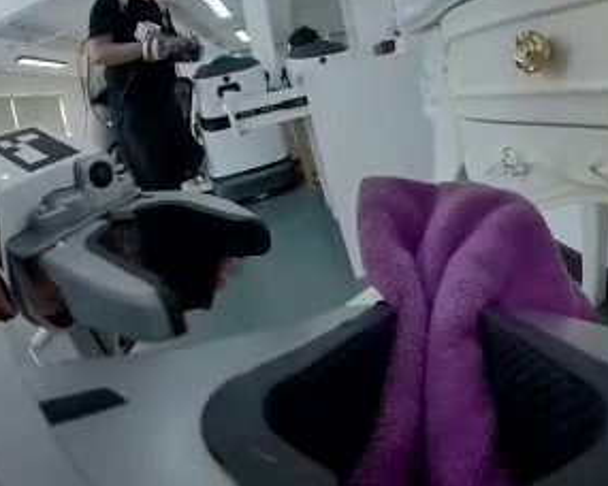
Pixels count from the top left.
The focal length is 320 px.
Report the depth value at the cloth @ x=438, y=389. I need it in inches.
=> 4.1 inches
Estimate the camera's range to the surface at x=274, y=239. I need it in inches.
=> 71.1 inches
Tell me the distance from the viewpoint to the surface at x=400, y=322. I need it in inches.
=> 4.2 inches
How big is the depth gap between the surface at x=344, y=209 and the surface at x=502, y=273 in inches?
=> 39.7 inches
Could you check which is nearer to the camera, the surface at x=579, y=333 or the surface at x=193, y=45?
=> the surface at x=579, y=333
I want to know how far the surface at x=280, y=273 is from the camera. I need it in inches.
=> 56.9 inches
